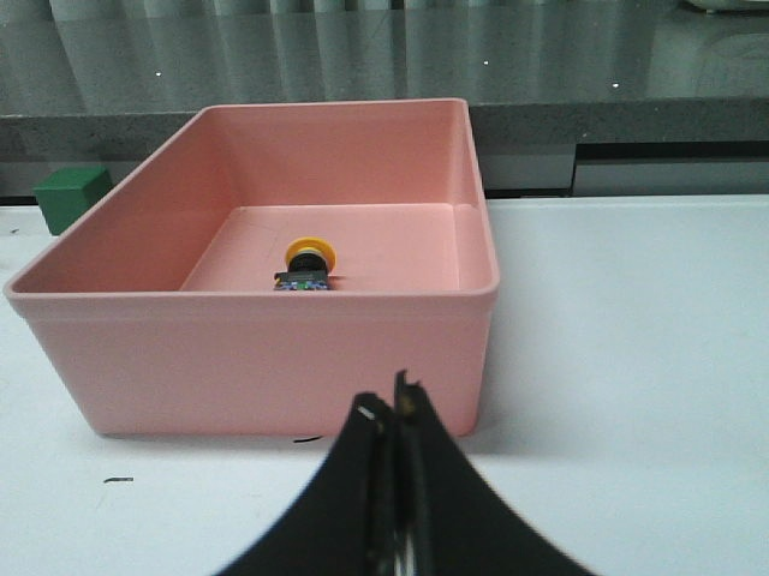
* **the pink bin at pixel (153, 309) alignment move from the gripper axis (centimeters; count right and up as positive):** (-11.2, -4.3)
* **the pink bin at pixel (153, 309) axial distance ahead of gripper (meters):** 0.159
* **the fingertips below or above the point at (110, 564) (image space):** above
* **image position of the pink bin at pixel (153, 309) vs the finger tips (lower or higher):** higher
